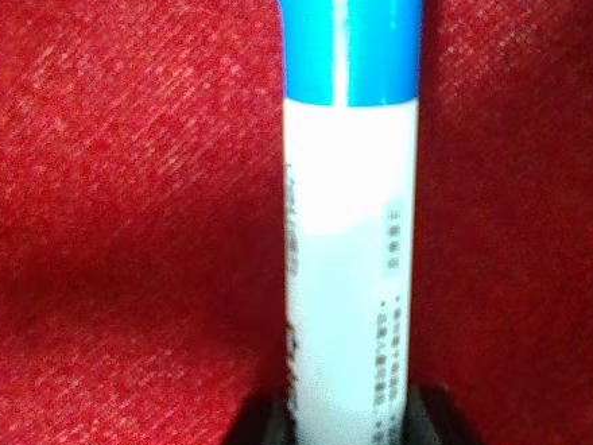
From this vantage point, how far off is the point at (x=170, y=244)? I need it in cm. approx. 11.0 centimeters
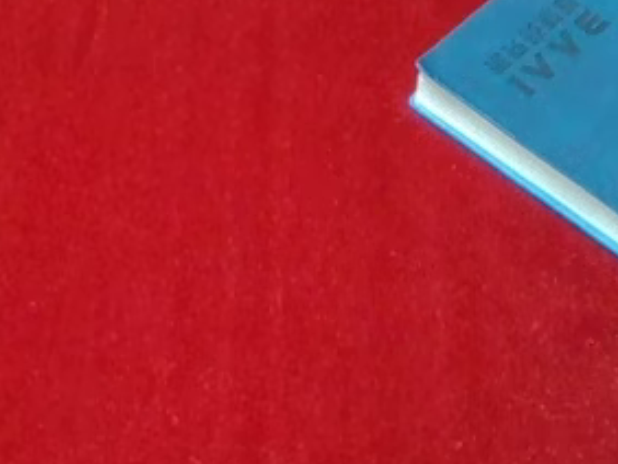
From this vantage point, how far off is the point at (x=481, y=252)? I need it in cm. approx. 39.7 centimeters
